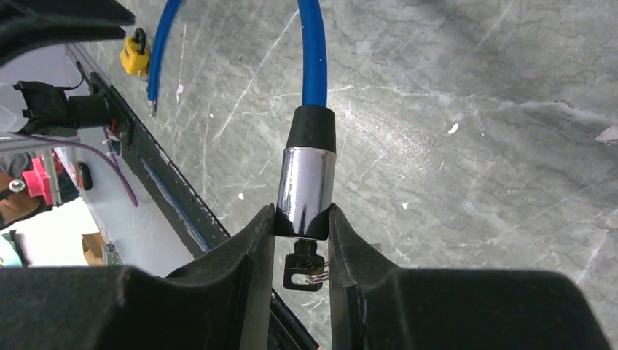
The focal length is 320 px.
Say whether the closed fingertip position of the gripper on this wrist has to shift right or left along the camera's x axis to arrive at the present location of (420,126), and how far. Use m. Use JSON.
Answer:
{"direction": "right", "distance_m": 0.078}

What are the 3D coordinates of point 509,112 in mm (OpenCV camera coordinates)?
(112, -35, 181)

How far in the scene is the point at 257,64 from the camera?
12.40 inches

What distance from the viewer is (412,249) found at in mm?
244

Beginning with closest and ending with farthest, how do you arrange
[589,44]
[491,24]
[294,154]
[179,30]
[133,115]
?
[294,154]
[589,44]
[491,24]
[179,30]
[133,115]

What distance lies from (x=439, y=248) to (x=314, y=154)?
0.148 meters

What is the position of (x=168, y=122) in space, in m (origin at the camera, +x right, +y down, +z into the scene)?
(-0.224, -0.077, 0.482)

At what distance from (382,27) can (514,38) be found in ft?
0.276

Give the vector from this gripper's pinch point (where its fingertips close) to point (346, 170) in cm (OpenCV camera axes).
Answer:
(3.3, -2.1, 12.1)

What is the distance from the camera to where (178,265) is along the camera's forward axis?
0.584 meters

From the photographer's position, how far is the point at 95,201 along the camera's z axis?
0.933 meters

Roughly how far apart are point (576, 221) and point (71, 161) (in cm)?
133.3

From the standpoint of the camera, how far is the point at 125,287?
3.4 cm

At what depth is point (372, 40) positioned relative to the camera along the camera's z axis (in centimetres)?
22.7

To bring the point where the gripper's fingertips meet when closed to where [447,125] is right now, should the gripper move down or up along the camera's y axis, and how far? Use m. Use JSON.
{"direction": "up", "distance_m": 0.050}

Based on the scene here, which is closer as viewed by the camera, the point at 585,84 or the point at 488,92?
the point at 585,84

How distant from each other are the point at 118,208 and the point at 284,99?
68.2 centimetres

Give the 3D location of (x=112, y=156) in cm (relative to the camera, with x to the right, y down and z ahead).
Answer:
(-45.1, -3.8, 69.9)

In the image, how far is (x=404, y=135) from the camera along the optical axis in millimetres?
228

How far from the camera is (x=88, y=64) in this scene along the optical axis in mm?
680

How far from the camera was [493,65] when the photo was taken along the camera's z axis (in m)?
0.180

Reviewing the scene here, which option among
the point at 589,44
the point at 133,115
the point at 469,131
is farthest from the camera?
the point at 133,115

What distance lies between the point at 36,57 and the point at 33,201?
3.304 ft

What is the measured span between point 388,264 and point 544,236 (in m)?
0.154

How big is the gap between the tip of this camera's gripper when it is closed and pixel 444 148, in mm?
116

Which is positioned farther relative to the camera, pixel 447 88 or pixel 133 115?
pixel 133 115

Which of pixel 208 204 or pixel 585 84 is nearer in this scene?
pixel 585 84
